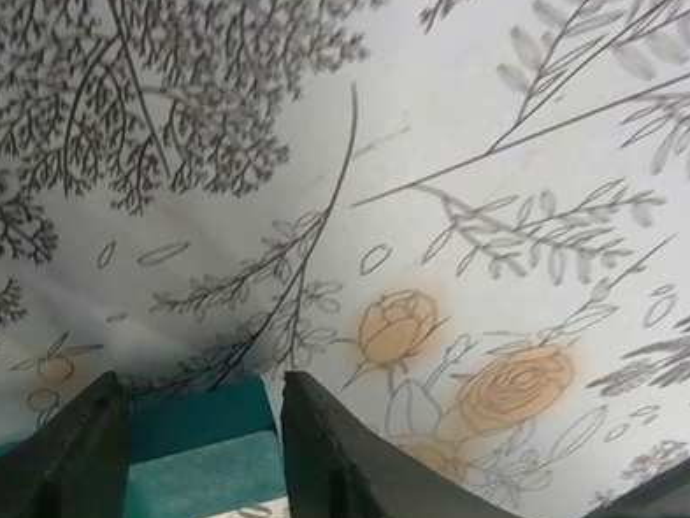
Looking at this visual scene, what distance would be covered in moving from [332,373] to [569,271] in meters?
0.051

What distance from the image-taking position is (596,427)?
0.654 feet

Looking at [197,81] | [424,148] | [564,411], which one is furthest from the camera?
[564,411]

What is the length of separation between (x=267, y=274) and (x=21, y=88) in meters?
0.054

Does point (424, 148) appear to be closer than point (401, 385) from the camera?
Yes

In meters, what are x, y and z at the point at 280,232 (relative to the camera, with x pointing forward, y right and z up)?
(0.133, -0.012, 0.005)

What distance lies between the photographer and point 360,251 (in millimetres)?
141

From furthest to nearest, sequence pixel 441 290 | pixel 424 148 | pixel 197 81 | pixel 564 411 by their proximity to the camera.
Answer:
1. pixel 564 411
2. pixel 441 290
3. pixel 424 148
4. pixel 197 81

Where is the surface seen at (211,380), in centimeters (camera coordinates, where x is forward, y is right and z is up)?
(15.0, -2.7, -2.4)

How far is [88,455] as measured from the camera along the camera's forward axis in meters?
0.098

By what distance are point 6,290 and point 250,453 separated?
56 mm

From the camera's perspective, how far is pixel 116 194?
0.387ft

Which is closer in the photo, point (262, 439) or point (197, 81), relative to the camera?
point (197, 81)

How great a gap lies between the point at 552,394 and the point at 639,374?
0.022m

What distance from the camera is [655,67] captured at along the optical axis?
0.442 ft

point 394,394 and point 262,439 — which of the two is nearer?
point 262,439

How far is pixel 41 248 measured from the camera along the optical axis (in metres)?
0.120

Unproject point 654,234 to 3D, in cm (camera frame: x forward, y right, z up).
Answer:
(16.0, 5.9, 0.4)

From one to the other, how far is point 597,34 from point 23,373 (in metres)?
0.114

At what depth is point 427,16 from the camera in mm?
116

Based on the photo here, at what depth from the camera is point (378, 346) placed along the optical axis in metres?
0.158

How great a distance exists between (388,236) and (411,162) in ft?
0.050

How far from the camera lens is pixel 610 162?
0.145 m
